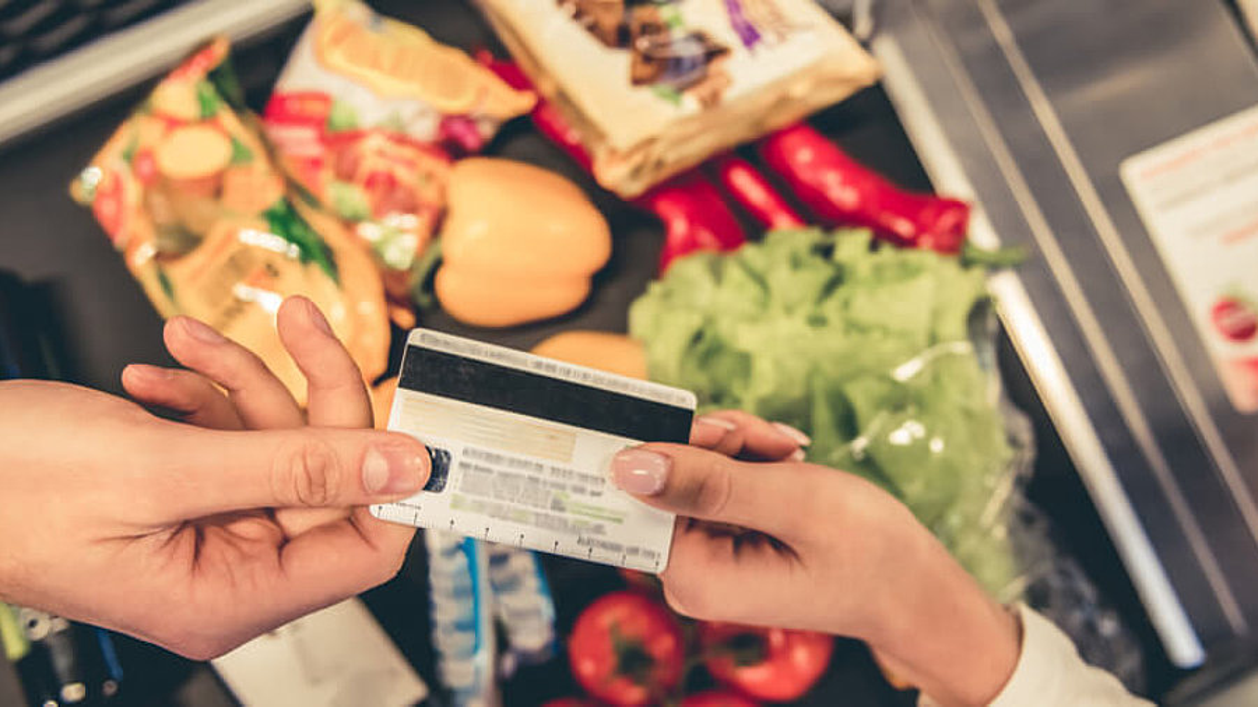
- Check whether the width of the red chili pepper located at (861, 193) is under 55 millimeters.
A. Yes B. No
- A
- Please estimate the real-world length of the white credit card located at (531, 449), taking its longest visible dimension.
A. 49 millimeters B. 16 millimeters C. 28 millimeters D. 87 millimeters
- D
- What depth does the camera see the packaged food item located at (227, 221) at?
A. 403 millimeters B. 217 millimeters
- A
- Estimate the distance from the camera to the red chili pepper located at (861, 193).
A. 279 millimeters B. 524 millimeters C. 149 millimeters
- B
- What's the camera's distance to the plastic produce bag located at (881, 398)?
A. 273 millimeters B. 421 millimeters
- B
